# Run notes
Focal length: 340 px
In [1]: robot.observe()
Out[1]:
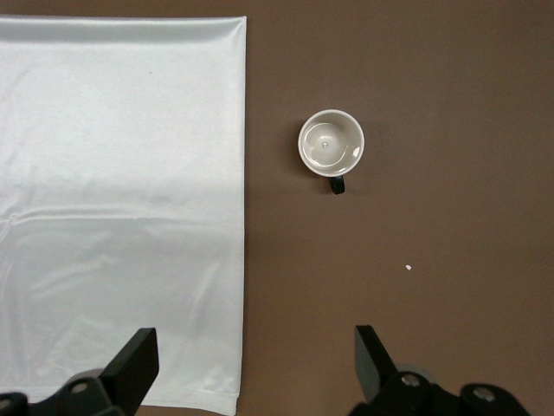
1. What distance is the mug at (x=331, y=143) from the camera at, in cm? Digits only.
56.1
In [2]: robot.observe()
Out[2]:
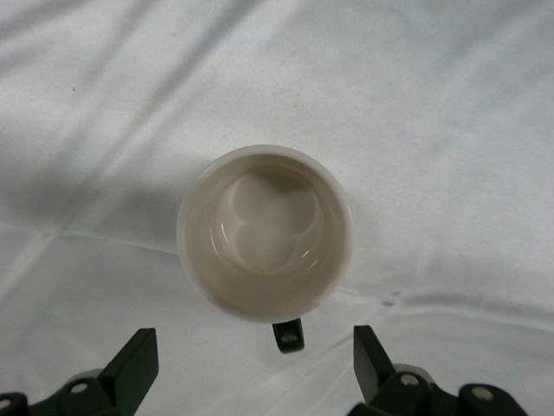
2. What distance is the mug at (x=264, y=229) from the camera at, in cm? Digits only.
25.3
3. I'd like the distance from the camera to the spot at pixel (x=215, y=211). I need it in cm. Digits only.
25.1
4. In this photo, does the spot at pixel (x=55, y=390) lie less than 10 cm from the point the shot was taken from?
No
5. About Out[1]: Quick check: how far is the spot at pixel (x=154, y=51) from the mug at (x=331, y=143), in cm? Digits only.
32.8
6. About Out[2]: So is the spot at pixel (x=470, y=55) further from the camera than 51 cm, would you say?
No
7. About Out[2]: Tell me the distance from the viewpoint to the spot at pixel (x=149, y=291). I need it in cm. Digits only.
26.5
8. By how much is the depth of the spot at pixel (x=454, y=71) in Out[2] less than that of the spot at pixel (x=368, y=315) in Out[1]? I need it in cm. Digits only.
35.5
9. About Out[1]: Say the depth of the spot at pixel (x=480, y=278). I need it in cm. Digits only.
58.9
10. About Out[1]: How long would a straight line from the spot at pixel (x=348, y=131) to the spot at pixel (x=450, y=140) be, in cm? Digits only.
17.3
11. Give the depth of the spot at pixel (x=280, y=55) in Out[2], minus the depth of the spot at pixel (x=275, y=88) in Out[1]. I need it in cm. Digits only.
-29.7
